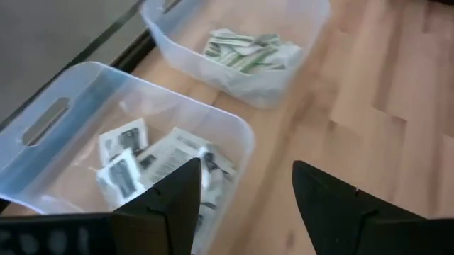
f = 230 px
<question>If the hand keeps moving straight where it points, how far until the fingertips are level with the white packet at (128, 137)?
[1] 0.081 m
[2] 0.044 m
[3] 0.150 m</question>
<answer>3</answer>
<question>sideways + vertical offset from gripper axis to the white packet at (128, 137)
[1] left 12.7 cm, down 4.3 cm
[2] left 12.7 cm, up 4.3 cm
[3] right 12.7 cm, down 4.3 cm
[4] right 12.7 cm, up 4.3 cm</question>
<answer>1</answer>
